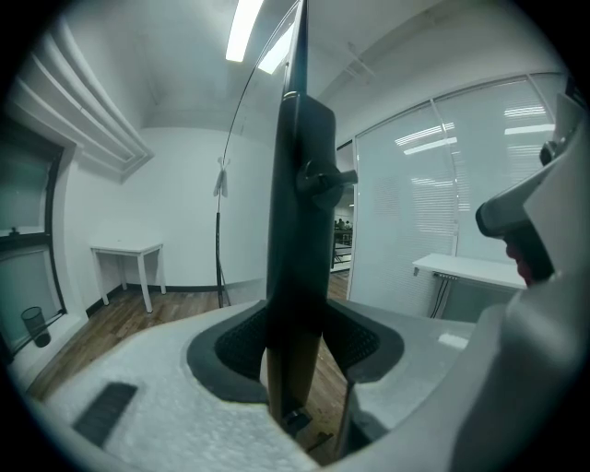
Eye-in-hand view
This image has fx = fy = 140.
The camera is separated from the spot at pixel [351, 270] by 1.78 m.
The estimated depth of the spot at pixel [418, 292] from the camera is 1.03 m.
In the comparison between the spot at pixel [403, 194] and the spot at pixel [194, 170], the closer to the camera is the spot at pixel [403, 194].
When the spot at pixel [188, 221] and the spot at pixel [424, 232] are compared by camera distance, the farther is the spot at pixel [188, 221].
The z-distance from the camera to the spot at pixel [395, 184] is 1.28 m.
